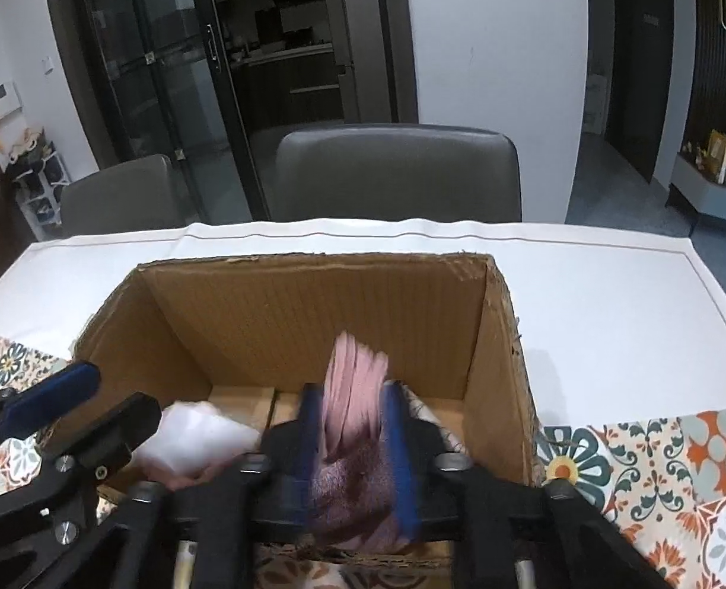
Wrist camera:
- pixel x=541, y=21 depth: 80 cm
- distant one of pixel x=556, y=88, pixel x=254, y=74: Pixel x=254, y=74
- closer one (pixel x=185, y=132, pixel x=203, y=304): Pixel x=203, y=304
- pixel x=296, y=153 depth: 52 cm
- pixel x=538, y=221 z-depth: 131 cm
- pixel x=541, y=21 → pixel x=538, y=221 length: 77 cm
